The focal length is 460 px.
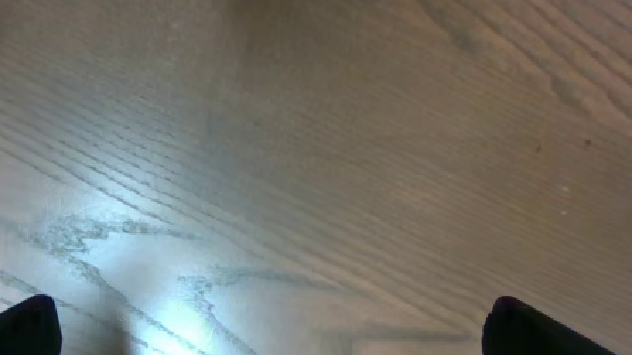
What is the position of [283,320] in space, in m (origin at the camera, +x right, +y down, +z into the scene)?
(-0.024, 0.101, 0.328)

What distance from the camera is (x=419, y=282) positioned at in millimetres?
343

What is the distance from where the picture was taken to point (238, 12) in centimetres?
27.5

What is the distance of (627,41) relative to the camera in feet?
1.099

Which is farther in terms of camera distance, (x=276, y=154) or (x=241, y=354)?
(x=241, y=354)

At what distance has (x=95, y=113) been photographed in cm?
27.0

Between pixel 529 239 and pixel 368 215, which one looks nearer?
pixel 368 215

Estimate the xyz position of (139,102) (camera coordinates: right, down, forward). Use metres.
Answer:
(-0.110, -0.047, 0.274)

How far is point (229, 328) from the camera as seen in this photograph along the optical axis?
321 mm

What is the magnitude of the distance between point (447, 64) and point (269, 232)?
163 millimetres

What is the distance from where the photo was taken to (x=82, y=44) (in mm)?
260

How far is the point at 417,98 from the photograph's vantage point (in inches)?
12.29

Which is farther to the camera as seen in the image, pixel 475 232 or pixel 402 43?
pixel 475 232

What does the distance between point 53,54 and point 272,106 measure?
13.7 centimetres

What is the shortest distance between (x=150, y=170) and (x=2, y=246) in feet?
0.351

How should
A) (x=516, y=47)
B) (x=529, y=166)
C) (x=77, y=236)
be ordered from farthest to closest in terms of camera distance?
(x=529, y=166) > (x=516, y=47) > (x=77, y=236)

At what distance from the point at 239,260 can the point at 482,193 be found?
17.7 cm

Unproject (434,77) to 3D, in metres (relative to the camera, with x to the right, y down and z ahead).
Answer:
(0.078, -0.067, 0.311)

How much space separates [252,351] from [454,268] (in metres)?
0.158

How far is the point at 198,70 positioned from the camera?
0.912ft

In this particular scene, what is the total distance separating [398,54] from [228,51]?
0.361 ft

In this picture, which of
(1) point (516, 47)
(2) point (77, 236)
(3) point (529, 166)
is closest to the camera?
(2) point (77, 236)

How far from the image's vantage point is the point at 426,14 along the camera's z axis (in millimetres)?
301
